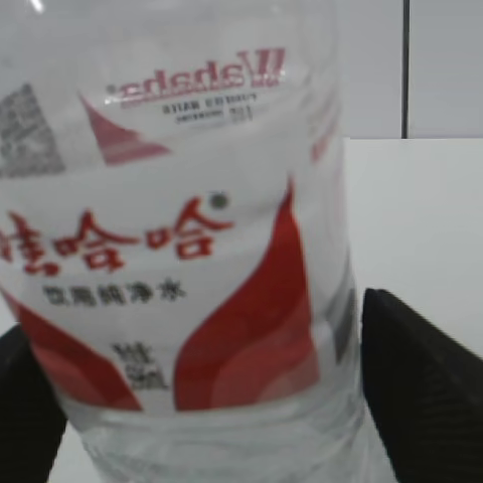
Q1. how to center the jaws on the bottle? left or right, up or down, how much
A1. Adjust 0.1 cm left and 3.5 cm up.

